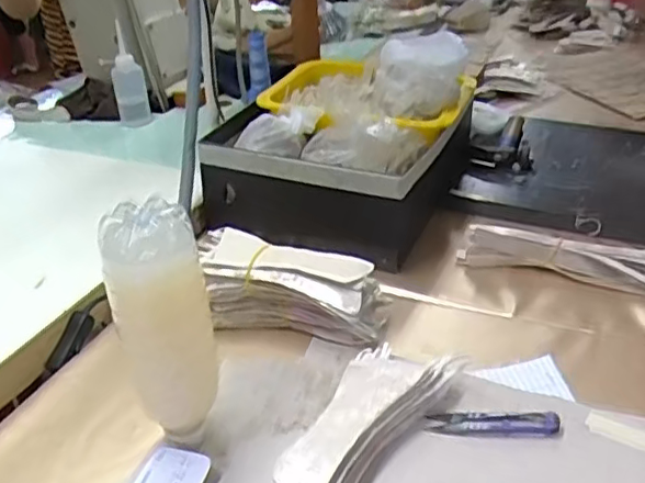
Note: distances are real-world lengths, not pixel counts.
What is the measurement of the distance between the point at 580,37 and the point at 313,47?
0.699 metres

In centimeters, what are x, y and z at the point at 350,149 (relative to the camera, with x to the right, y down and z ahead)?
(3.0, -9.9, 72.1)

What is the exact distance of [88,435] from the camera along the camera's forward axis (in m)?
0.533

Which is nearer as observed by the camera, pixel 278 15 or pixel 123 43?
pixel 123 43

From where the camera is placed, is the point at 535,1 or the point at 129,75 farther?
the point at 535,1

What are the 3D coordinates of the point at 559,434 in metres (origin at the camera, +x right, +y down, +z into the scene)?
(0.182, 0.147, 0.513)

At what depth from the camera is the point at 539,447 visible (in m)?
0.505

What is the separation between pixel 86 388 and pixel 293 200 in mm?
288

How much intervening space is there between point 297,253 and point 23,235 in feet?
1.228

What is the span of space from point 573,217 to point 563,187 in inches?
2.67

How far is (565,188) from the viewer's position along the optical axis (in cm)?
83.6

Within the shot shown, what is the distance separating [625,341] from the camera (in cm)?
61.1

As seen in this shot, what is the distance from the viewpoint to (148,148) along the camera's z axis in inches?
40.29

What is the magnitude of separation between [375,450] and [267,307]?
7.45 inches

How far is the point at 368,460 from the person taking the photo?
47.7 centimetres

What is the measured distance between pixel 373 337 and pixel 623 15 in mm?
1152

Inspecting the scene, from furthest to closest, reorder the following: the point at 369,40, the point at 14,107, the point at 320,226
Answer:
the point at 369,40, the point at 14,107, the point at 320,226

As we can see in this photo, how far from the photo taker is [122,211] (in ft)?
1.433

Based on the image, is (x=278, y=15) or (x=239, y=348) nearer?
(x=239, y=348)

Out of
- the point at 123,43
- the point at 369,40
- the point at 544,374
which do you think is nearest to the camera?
the point at 544,374

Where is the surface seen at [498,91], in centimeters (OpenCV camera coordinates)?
(30.2, -25.7, 115.1)

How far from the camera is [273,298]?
2.017 feet

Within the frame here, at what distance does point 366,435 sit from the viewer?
1.565 feet
